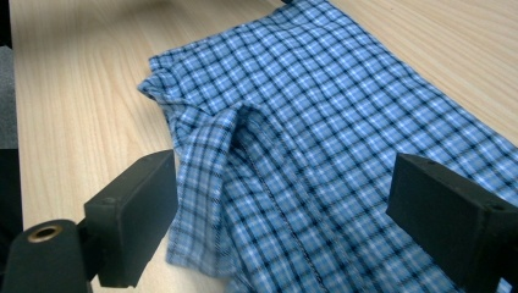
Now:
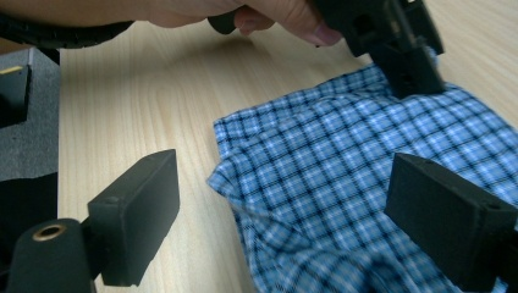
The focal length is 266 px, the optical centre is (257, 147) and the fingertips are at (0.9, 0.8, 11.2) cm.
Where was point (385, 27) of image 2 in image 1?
out of view
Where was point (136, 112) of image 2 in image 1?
[83, 68]
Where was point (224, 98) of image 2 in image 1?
[157, 47]
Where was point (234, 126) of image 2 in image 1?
[166, 59]
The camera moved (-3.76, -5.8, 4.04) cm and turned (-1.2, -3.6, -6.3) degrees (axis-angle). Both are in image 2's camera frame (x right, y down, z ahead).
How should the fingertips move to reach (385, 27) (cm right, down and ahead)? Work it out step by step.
In image 1: out of view, so can't triangulate
Depth by eye ≈ 11.7 cm
Right of the camera = (x - centre x) · depth / focal length = (385 - 257) · 11.7 / 266 = 5.6 cm
Down from the camera = (y - centre y) · depth / focal length = (27 - 147) · 11.7 / 266 = -5.3 cm
From the fingertips = (right, down, depth) - fingertips = (5.6, -5.3, 11.7) - (0.9, 0.8, 11.2) = (4.7, -6.1, 0.5) cm
Between the fingers? no
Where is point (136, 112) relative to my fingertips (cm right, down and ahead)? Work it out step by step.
In image 1: (83, 68)
Lens distortion: small
Corrected for the turn = (83, 68) rotated by (1.2, 3.6, 6.3) degrees = (114, 48)
Disparity in y = 48 - 112 = -64 px
Pixels from centre = 48 - 147 = -99 px
Depth = (focal length · move down - pixels from centre · move ahead) / disparity = (266 · (-5.8) - (-99) · 4.04) / (-64) = (-1542.8 - (-399.96)) / (-64) = -1142.84 / (-64) = 17.9 cm
Right of the camera = (x - centre x) · depth / focal length = (136 - 257) · 17.9 / 266 = -8.1 cm
Down from the camera = (y - centre y) · depth / focal length = (112 - 147) · 17.9 / 266 = -2.4 cm
From the fingertips = (right, down, depth) - fingertips = (-8.1, -2.4, 17.9) - (0.9, 0.8, 11.2) = (-9.0, -3.2, 6.7) cm
Between the fingers? no
